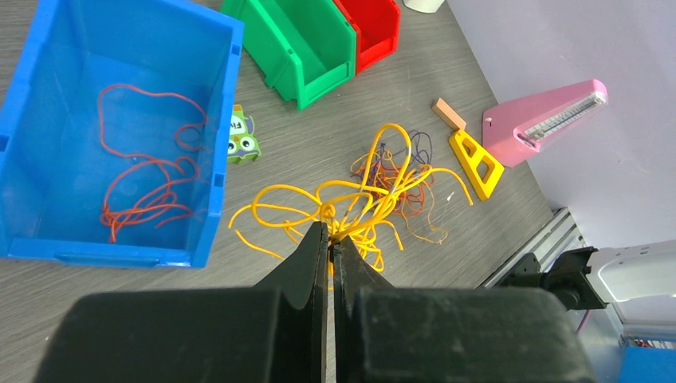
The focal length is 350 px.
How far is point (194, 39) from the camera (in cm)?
34.9
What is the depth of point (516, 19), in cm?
72.6
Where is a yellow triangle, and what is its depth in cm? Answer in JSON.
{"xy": [473, 155], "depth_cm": 63.7}
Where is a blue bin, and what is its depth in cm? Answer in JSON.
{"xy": [160, 45], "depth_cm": 35.7}
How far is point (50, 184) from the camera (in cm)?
31.7
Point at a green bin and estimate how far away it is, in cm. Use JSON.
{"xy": [299, 32], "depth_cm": 51.7}
